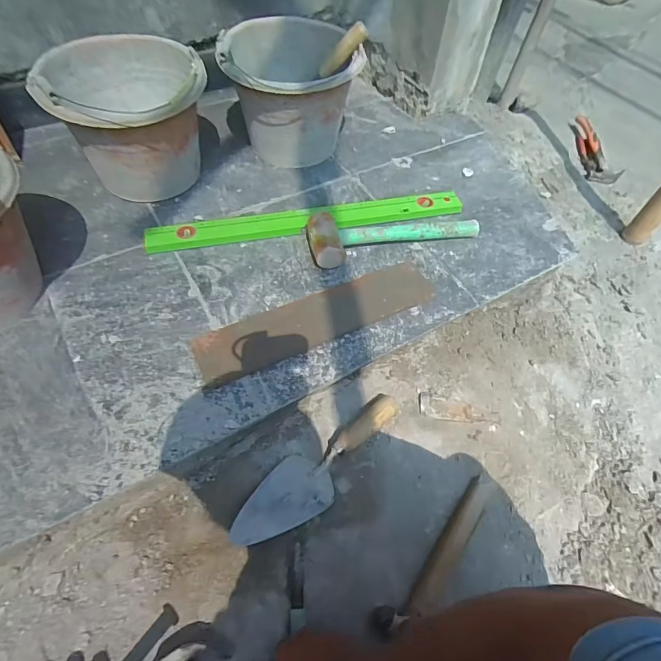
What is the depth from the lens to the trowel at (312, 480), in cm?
61.9
